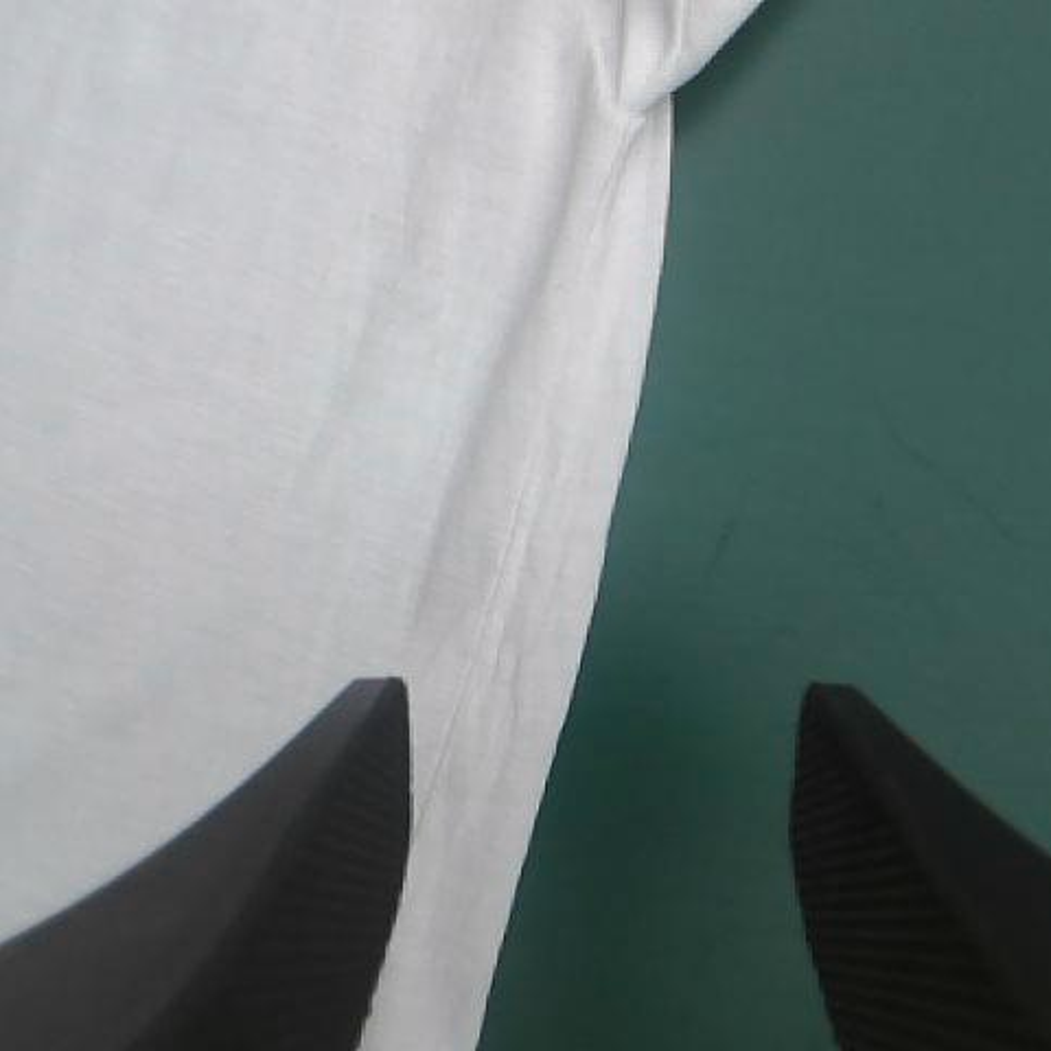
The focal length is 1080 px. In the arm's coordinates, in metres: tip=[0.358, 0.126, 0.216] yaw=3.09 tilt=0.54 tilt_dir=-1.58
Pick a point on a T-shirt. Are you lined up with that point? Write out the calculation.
T-shirt: pixel (274, 290)
Spot straight below the gripper: (607, 715)
Offset right in the picture ≈ -0.082 m
Offset up in the picture ≈ 0.099 m
Picture right, in the arm's axes = (cos(yaw), sin(yaw)) = (cos(3.09), sin(3.09)) = (-0.999, 0.052)
Picture up, in the arm's axes = (-sin(yaw), cos(yaw)) = (-0.052, -0.999)
Move = offset right × picture right + offset up × picture up = -0.082 × (-0.999, 0.052) + 0.099 × (-0.052, -0.999) = (0.077, -0.103) m
Goal = tip + move = (0.358, 0.126) + (0.077, -0.103) = (0.435, 0.023) m
Distance to move = √(0.077² + (-0.103)²) = 0.129 m
Lined up (within 0.02 m)? 0.129 ≥ 0.02, so no
